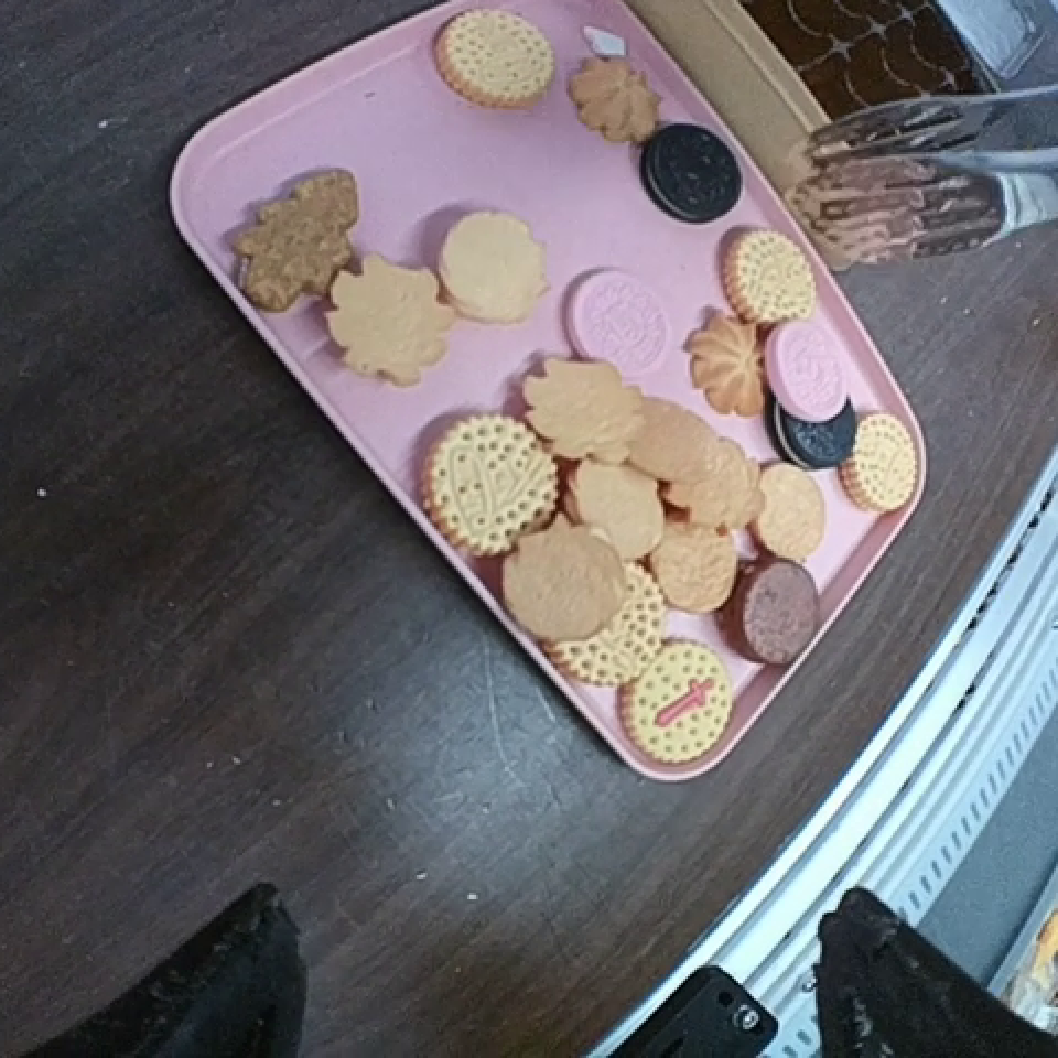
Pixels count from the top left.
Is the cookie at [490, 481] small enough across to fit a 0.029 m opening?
nope

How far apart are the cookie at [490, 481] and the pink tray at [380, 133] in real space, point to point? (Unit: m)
0.139

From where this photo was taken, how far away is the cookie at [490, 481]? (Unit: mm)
247

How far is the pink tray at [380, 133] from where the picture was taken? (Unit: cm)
24.1

